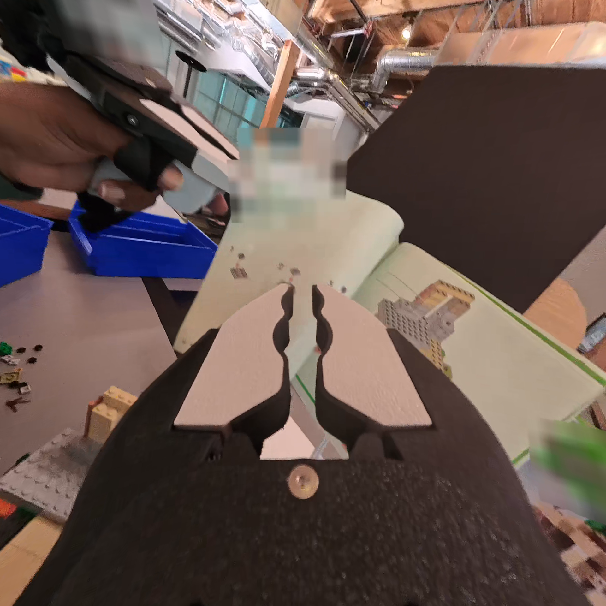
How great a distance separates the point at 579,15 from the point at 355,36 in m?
2.560

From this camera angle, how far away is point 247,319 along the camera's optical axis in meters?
0.100

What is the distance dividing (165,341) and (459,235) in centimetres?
48.8

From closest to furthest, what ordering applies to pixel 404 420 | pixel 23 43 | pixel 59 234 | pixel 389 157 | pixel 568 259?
pixel 404 420 < pixel 23 43 < pixel 568 259 < pixel 389 157 < pixel 59 234

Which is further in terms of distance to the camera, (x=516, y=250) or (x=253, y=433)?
(x=516, y=250)

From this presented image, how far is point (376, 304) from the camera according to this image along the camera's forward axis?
24.2cm

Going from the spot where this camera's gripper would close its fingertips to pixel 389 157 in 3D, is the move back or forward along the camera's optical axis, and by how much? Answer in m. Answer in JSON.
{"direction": "forward", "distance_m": 0.189}

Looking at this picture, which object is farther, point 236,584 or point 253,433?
point 253,433

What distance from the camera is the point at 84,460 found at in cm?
19.7

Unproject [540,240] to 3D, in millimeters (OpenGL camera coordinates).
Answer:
(205, 54, -220)

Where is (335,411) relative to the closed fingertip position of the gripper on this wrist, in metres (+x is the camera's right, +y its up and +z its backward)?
(0.009, -0.038, 0.075)

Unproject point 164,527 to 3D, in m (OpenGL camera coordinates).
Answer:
(-0.024, -0.039, -0.044)

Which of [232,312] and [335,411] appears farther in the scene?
[232,312]

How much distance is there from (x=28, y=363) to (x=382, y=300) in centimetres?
45.9

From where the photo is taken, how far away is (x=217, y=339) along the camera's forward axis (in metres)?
0.090

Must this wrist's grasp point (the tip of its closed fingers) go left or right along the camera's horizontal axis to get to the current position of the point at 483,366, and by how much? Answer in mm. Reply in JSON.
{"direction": "right", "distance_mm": 143}

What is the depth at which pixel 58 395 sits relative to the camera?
0.320 meters

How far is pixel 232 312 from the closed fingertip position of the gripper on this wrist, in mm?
78

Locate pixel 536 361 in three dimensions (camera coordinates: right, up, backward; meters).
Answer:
(0.176, -0.044, -0.192)

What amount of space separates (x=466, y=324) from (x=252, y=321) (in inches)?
7.65

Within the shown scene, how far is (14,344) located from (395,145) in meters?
0.587

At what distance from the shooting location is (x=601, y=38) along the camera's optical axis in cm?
191.9

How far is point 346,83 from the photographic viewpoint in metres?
3.994

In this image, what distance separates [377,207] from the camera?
19.4 cm

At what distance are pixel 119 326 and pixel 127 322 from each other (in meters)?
0.019

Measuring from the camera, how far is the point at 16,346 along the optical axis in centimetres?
35.2

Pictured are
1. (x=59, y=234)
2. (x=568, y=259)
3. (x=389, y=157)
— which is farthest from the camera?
(x=59, y=234)
